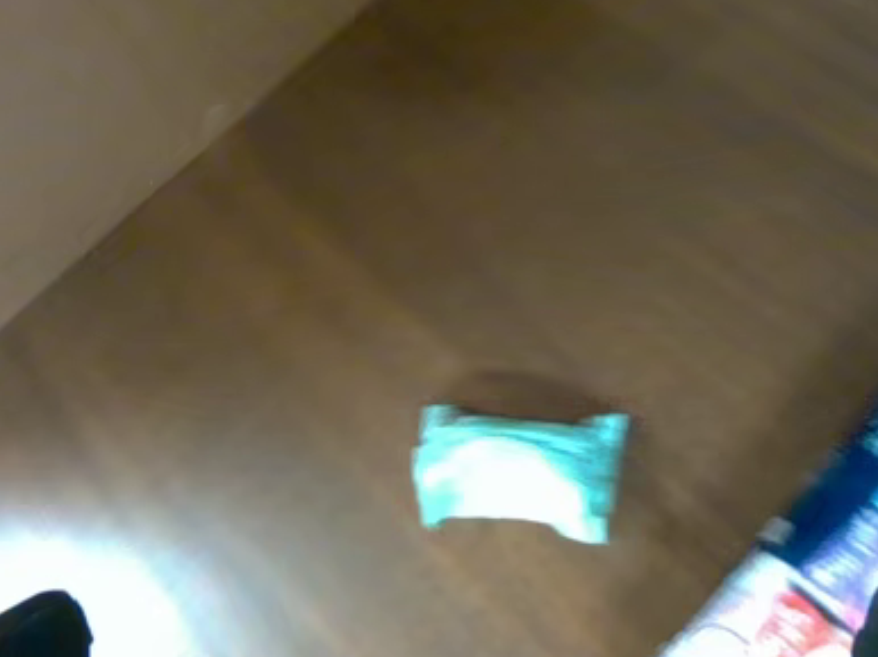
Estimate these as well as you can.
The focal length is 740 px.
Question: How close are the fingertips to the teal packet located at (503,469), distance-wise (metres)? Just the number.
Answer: 0.319

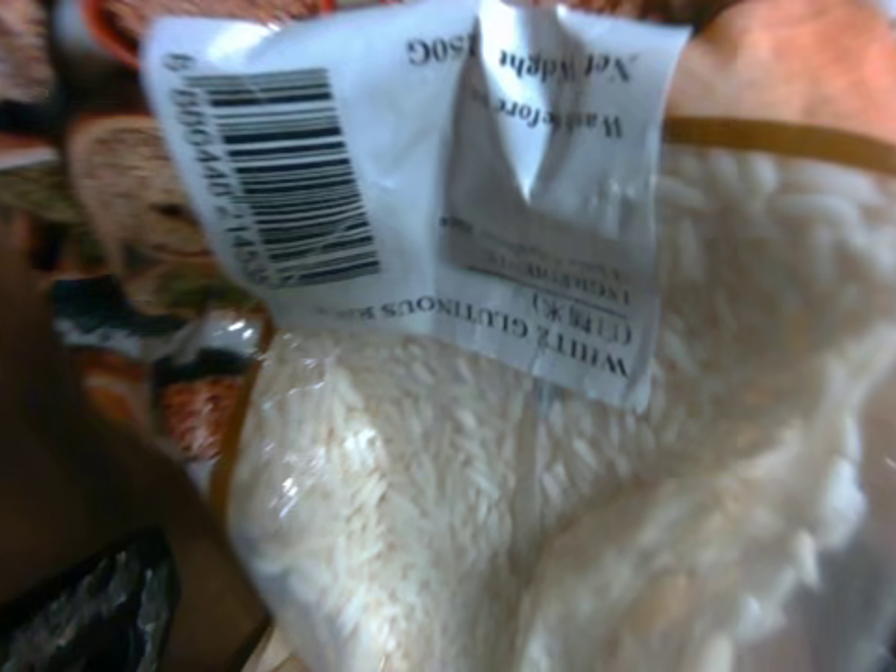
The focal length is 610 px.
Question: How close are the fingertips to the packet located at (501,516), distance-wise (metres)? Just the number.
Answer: 0.017

